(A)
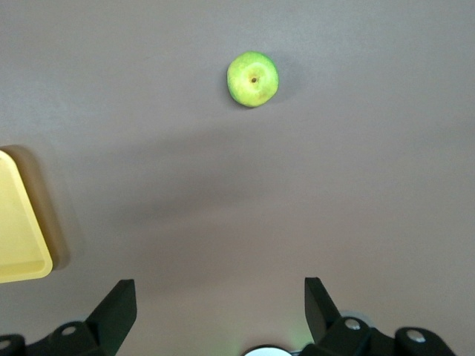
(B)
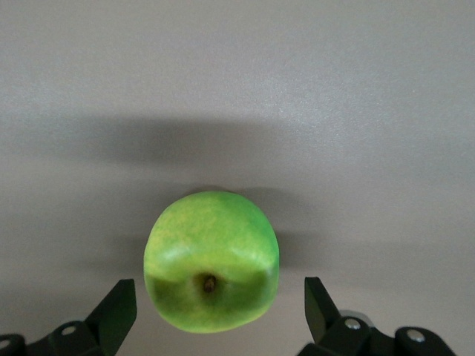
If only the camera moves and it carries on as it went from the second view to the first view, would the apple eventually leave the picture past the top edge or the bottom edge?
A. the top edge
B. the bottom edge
A. the top edge
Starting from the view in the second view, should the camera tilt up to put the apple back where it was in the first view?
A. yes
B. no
B. no
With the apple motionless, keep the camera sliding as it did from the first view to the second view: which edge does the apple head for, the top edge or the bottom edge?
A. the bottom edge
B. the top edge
A. the bottom edge
